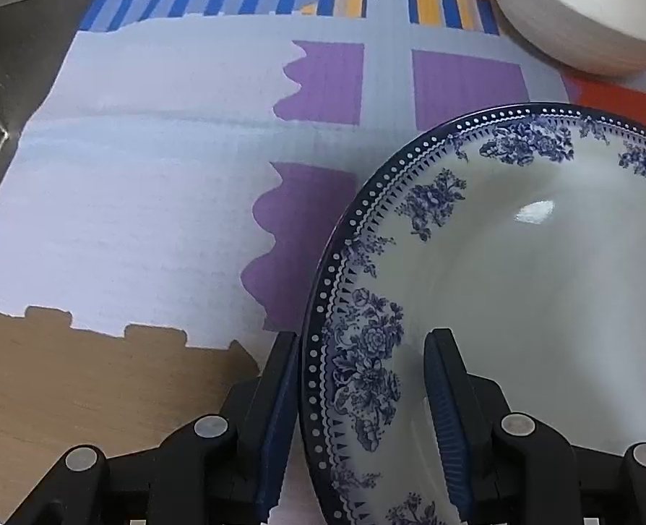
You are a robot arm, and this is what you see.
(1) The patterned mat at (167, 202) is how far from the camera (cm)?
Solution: The patterned mat at (167, 202) lies at roughly 17.3 centimeters from the camera.
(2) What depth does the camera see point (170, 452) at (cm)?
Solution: Point (170, 452) sits 7.3 centimeters from the camera.
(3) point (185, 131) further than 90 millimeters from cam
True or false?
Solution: True.
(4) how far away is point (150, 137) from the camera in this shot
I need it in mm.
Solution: Measured from the camera, point (150, 137) is 187 millimeters away.
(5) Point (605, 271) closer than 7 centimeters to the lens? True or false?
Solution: False.
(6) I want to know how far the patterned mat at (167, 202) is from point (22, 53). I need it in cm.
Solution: A straight line from the patterned mat at (167, 202) to point (22, 53) would be 21.5 centimeters long.
